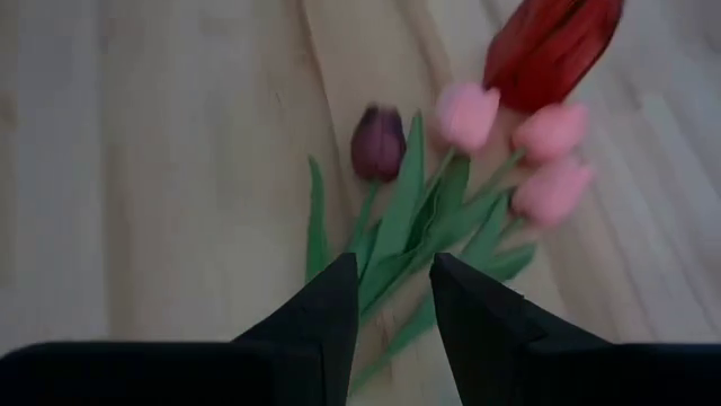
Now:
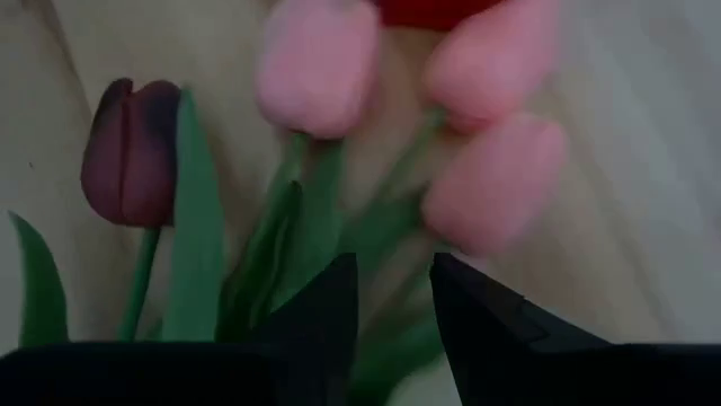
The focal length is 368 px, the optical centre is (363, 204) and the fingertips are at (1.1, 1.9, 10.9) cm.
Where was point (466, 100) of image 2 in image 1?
[538, 148]
